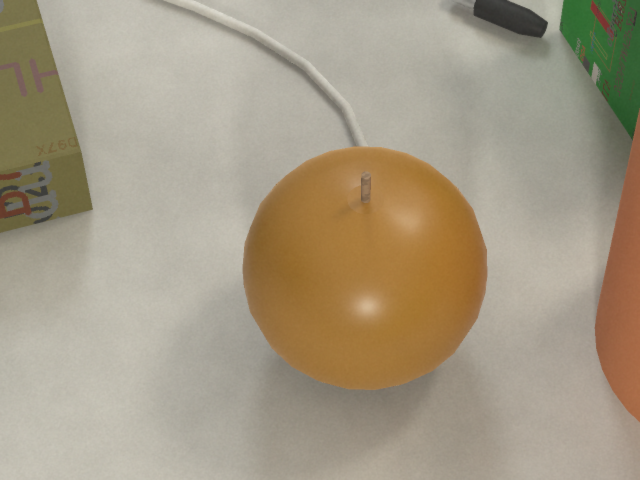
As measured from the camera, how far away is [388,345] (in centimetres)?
44.2

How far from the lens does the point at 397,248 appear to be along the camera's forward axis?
0.438 m

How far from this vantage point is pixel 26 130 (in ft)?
1.646

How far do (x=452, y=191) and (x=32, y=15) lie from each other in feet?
0.510

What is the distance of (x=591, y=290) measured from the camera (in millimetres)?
501

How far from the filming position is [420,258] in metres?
0.439

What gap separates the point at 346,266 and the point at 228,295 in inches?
2.92

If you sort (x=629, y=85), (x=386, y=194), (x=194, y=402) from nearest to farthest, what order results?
(x=386, y=194) → (x=194, y=402) → (x=629, y=85)

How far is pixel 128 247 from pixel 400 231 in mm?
108

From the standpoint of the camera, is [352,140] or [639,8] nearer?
[639,8]

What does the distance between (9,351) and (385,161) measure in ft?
0.411

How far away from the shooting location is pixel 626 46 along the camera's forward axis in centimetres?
51.6

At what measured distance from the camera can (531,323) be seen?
19.47 inches

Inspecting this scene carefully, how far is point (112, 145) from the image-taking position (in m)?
0.536

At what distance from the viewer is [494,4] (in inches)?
21.99

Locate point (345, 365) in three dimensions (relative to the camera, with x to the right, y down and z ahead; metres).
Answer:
(0.007, 0.033, 0.447)

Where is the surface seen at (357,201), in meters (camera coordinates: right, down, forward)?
(0.010, -0.010, 0.443)

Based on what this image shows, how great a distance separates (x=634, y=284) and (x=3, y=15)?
217mm

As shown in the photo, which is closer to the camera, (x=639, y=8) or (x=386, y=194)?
(x=386, y=194)

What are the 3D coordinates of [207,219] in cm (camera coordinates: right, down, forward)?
(-3.4, -0.6, 51.9)

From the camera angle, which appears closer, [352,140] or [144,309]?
[144,309]

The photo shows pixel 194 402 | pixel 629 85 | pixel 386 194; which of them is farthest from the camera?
pixel 629 85
